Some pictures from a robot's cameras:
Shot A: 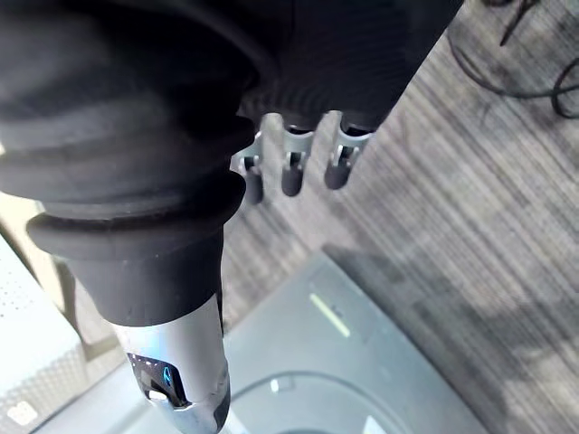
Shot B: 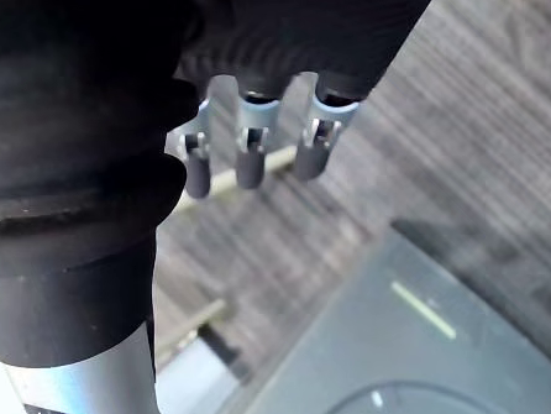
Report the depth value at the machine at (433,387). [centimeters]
41.9 centimetres.
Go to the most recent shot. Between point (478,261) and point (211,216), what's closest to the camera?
Point (478,261).
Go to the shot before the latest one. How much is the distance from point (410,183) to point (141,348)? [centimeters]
49.7 centimetres.
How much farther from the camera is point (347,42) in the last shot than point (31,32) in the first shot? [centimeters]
6.5 centimetres.
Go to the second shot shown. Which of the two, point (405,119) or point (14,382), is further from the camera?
Point (405,119).
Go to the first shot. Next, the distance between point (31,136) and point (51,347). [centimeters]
44.2 centimetres.
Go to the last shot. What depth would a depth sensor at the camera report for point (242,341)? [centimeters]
97.7 centimetres.
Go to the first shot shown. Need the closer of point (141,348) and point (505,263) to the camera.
Point (141,348).
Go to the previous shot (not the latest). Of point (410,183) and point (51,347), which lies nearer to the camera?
Point (51,347).
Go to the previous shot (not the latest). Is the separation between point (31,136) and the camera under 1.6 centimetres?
Nope.
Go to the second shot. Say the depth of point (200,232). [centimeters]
89.7 centimetres.
